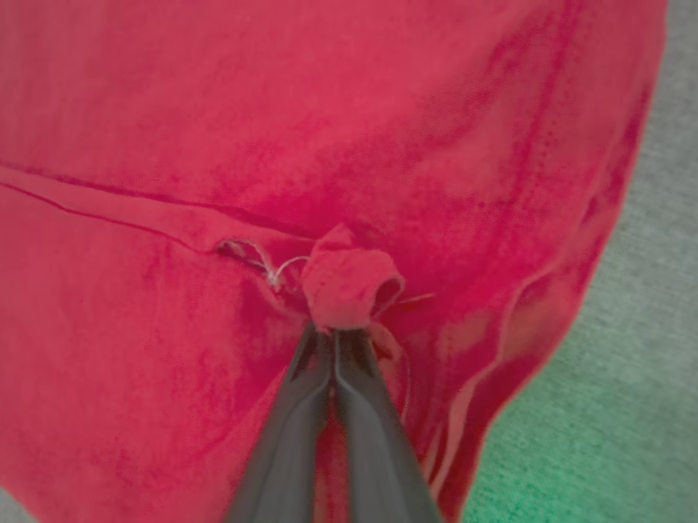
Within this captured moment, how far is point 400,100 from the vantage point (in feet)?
0.34

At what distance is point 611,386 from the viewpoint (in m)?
0.09

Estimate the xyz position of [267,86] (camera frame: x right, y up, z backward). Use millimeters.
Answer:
(-26, 56, -113)

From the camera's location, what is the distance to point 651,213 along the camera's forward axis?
0.09 meters

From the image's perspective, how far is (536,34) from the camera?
3.98 inches

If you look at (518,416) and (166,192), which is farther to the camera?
(166,192)

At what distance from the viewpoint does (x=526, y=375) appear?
0.297ft

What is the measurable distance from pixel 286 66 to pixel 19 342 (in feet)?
0.45

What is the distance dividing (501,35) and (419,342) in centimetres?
8.8

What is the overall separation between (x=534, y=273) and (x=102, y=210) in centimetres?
13.6

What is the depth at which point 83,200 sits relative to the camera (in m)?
0.12

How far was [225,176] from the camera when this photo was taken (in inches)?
4.39

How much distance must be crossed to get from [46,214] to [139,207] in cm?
4.0

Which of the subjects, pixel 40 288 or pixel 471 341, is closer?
pixel 471 341

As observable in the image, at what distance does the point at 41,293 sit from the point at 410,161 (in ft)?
0.44

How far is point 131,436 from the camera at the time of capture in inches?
4.27

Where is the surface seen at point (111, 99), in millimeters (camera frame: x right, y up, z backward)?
(-85, 58, -121)

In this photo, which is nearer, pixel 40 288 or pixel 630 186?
pixel 630 186

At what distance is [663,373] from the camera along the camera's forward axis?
0.09m

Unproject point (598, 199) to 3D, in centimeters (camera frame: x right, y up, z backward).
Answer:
(6.3, 1.6, -9.5)

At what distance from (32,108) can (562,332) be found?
192 mm
